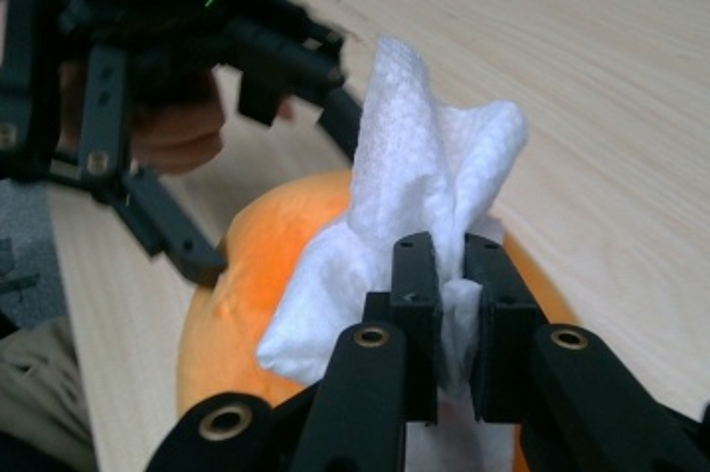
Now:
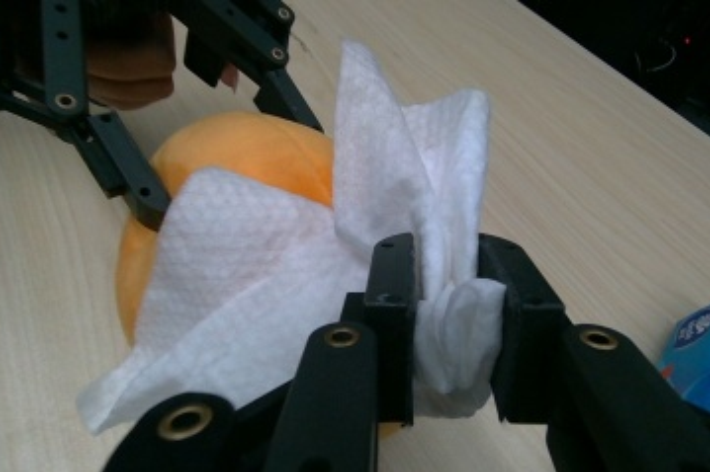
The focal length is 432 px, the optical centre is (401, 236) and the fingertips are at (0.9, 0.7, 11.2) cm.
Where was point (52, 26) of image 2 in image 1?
[95, 93]
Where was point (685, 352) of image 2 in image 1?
out of view
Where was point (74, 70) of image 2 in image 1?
[111, 131]
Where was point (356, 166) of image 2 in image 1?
[380, 159]
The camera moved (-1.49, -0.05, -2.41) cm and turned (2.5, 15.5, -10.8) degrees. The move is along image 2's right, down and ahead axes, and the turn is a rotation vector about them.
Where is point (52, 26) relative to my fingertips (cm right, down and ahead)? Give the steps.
Match in image 1: (95, 93)
Lens distortion: small
Corrected for the turn = (95, 93) rotated by (-2.5, -15.5, 10.8) degrees = (-74, -3)
Disparity in x = -74 - 52 = -126 px
Pixels from centre = -74 - 401 = -475 px
Depth = (focal length * move right - pixels from centre * move ahead) / disparity = (432 * (-1.49) - (-475) * (-2.41)) / (-126) = (-643.68 - 1144.75) / (-126) = -1788.43 / (-126) = 14.2 cm
Right of the camera = (x - centre x) * depth / focal length = (52 - 401) * 14.2 / 432 = -11.5 cm
Down from the camera = (y - centre y) * depth / focal length = (26 - 236) * 14.2 / 432 = -6.9 cm
From the fingertips = (right, down, depth) - fingertips = (-11.5, -6.9, 14.2) - (0.9, 0.7, 11.2) = (-12.4, -7.6, 3.0) cm
Would closing now pinch that exact spot? no
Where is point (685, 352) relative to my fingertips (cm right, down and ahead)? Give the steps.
Match in image 1: out of view, so can't triangulate
Estimated depth ~ 21.4 cm
Right of the camera = (x - centre x) * depth / focal length = (685 - 401) * 21.4 / 432 = 14.1 cm
Down from the camera = (y - centre y) * depth / focal length = (352 - 236) * 21.4 / 432 = 5.7 cm
From the fingertips = (right, down, depth) - fingertips = (14.1, 5.7, 21.4) - (0.9, 0.7, 11.2) = (13.2, 5.0, 10.2) cm
Would closing now pinch that exact spot? no
